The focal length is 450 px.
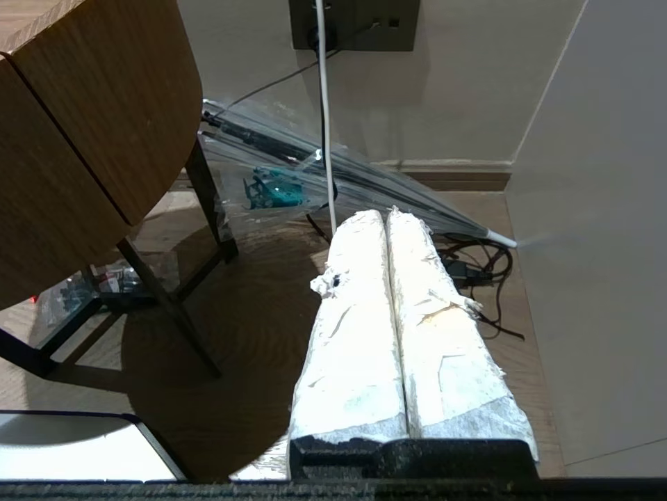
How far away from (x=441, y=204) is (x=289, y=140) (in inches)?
12.01

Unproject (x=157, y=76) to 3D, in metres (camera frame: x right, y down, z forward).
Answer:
(-0.128, -0.126, 0.326)

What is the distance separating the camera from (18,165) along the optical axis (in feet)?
0.842

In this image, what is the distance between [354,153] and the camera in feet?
2.731

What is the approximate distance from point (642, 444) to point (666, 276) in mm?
194

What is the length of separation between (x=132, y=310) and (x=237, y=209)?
0.865ft

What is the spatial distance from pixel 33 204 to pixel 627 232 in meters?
0.574

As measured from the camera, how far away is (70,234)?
0.312 metres

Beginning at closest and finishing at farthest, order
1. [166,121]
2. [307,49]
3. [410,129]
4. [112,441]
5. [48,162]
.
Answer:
[48,162]
[166,121]
[112,441]
[307,49]
[410,129]

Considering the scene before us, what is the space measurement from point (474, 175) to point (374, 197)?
22.7cm

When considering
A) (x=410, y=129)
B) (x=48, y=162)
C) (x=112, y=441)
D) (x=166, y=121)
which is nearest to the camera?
(x=48, y=162)

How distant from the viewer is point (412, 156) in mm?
870

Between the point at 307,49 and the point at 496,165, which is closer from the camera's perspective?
the point at 307,49

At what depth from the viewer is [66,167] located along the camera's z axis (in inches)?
11.08

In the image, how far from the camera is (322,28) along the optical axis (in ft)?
1.931

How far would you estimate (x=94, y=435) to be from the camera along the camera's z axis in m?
0.447

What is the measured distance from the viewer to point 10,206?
269mm

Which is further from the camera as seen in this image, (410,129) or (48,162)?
(410,129)

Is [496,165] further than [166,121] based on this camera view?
Yes

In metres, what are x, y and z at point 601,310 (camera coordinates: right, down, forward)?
(0.345, 0.078, 0.561)

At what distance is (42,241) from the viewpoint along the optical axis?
0.299 m

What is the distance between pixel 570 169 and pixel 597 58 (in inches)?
5.98

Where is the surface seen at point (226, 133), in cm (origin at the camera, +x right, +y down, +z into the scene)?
(-18.4, -19.9, 76.4)
